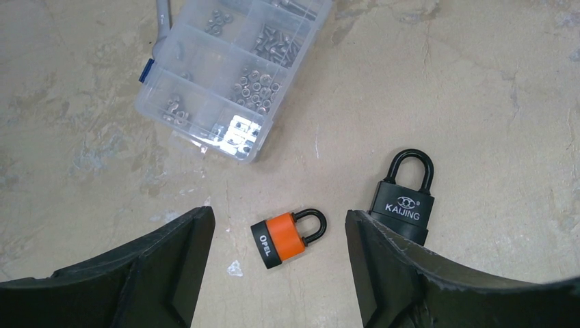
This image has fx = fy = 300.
what sideways move puts the gripper in line with the black padlock located at (401, 206)?

I'd say 11 centimeters right.

Measured only along the gripper's pointing direction, how far away from the fingertips is the orange padlock located at (280, 244)?

Looks like 5 centimeters.

how far do the fingers have to go forward to get to the black padlock located at (401, 206)

Roughly 7 centimeters.

